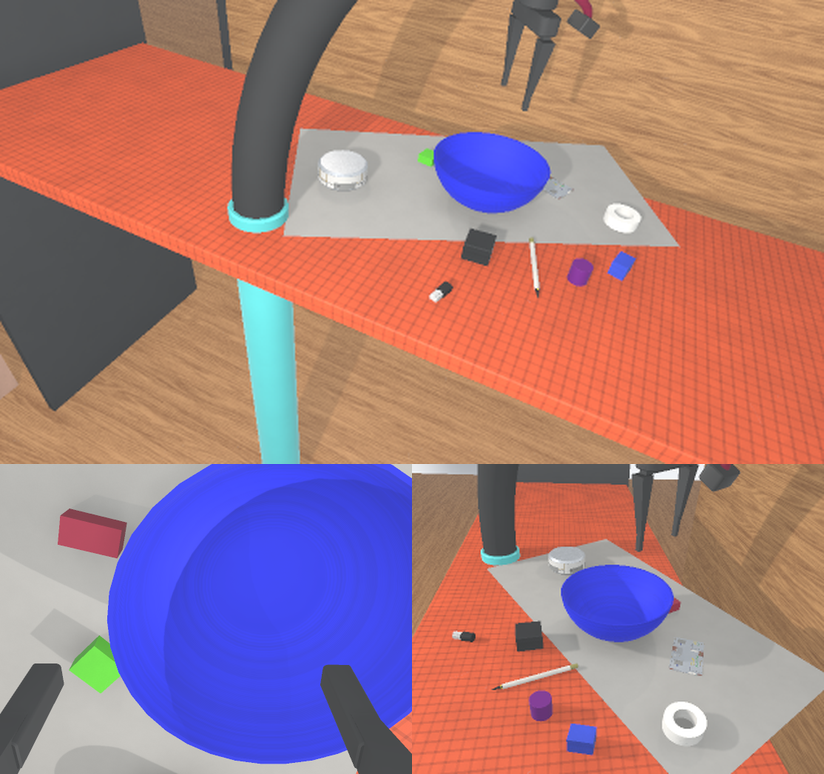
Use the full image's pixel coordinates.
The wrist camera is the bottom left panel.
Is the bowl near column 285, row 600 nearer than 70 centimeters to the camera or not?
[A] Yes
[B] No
A

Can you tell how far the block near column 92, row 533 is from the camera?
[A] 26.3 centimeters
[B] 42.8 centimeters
A

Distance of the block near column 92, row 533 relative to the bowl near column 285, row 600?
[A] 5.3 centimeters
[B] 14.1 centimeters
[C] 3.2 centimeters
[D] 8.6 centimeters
B

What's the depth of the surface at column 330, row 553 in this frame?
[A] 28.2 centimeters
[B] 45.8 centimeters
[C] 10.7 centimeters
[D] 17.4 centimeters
A

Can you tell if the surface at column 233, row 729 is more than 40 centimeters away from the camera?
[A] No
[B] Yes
A

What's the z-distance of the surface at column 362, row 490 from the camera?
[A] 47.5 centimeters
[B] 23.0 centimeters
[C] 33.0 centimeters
B

